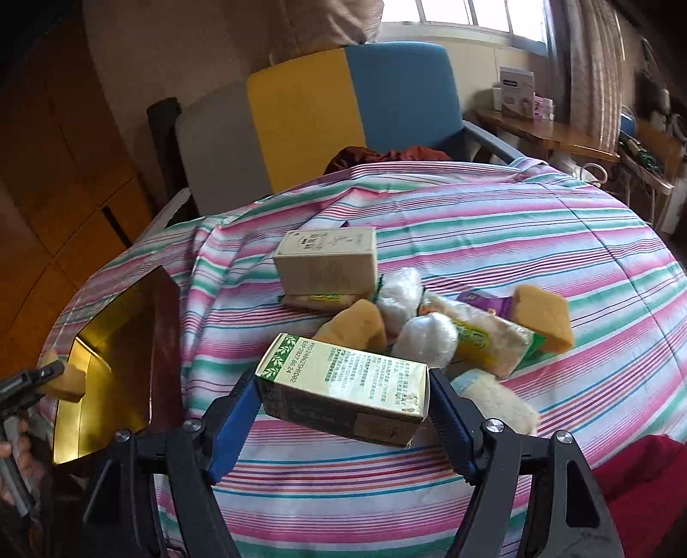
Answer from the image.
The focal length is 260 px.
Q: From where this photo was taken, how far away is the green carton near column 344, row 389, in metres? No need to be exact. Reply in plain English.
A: 0.10 metres from the camera.
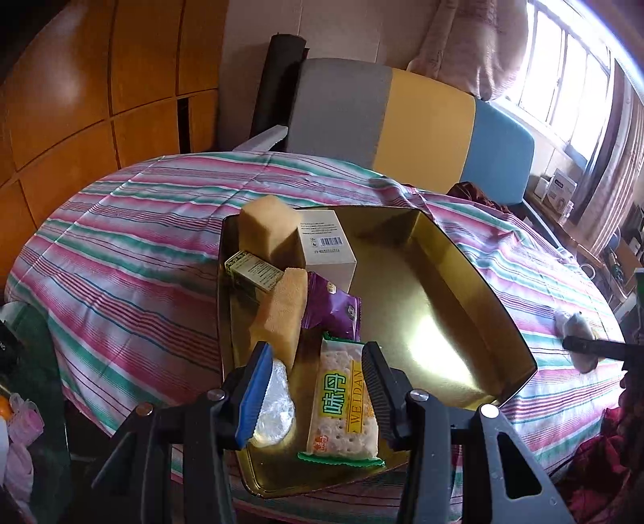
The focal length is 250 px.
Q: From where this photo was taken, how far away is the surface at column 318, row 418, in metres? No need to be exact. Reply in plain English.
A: 0.16 metres from the camera.
